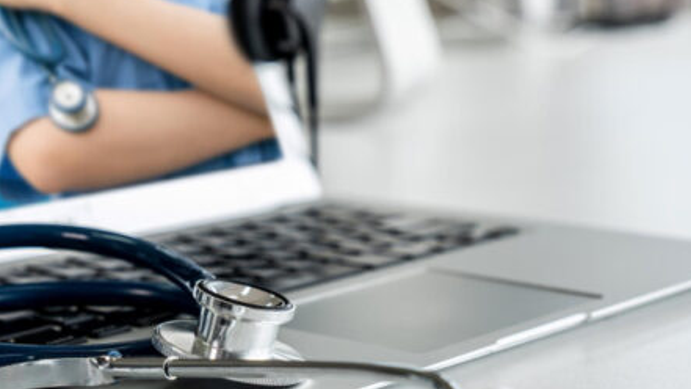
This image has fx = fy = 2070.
how far between the headphone ear cup near (257, 13) and the stethoscope chest piece near (232, 330)
Give it in inches.
Going straight from the headphone ear cup near (257, 13) to the stethoscope chest piece near (232, 330) covers 15 inches.

depth of the laptop keyboard
Give it in inches.
The depth of the laptop keyboard is 33 inches.

